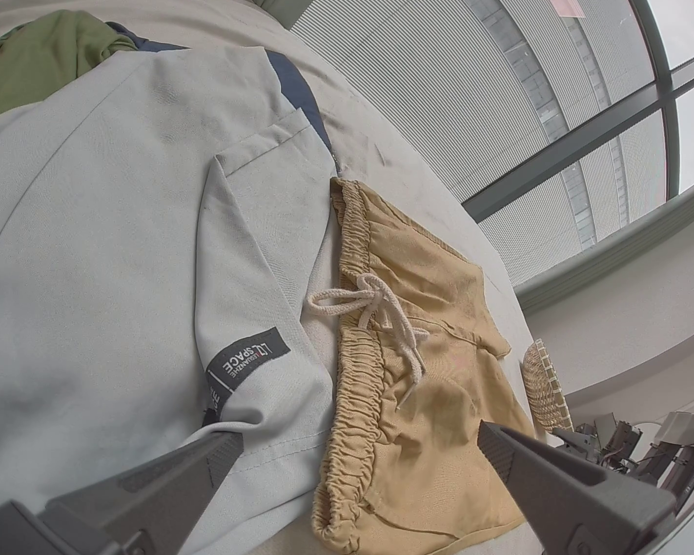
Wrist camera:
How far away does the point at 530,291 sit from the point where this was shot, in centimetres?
Close to 164.7 centimetres.
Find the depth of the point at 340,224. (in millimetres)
It's roughly 245 millimetres from the lens.
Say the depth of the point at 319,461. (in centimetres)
10.8 centimetres, roughly.
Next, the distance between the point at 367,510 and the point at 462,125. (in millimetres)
About 1466 millimetres.
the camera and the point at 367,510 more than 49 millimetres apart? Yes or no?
Yes
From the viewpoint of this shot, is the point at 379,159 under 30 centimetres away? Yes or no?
No
